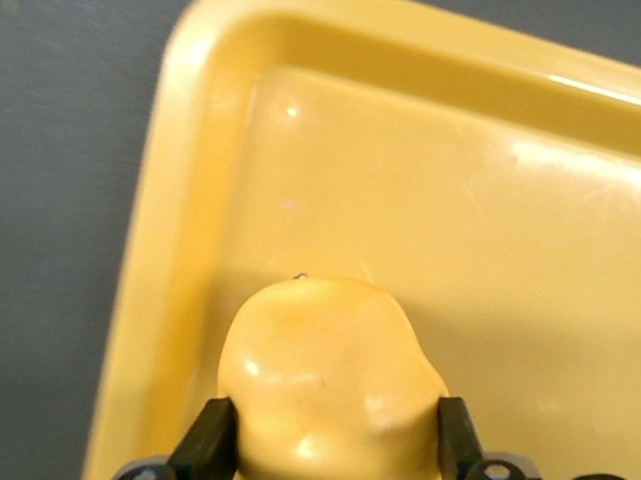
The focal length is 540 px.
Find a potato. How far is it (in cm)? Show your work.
Location: (326, 405)
Edges: (237, 427), (435, 421)
Apparent size = sqrt((435 - 237)^2 + (427 - 421)^2) = 198 px
Actual size ≈ 5.4 cm
Depth = focal length * actual size / apparent size = 540 * 5.4 / 198 = 14.7 cm
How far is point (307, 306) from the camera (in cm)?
15.4
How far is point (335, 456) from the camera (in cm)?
13.9
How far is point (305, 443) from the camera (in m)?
0.139
